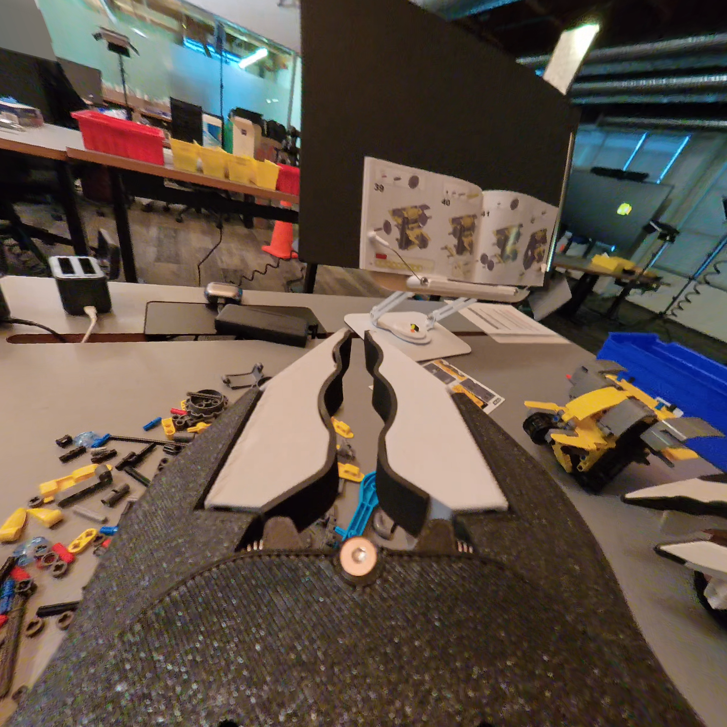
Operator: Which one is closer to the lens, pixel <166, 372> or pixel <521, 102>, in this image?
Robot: Pixel <166, 372>.
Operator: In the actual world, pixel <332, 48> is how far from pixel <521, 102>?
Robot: Approximately 28.4 centimeters.
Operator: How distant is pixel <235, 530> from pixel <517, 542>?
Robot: Approximately 5.4 centimeters.
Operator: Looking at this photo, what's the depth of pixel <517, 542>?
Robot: Approximately 5.8 centimeters.
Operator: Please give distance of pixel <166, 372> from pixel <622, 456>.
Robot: Approximately 51.2 centimeters.
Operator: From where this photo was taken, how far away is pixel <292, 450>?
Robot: Approximately 7.6 centimeters.
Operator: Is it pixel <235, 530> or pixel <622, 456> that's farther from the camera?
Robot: Pixel <622, 456>.
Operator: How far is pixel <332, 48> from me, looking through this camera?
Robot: Approximately 31.6 centimeters.
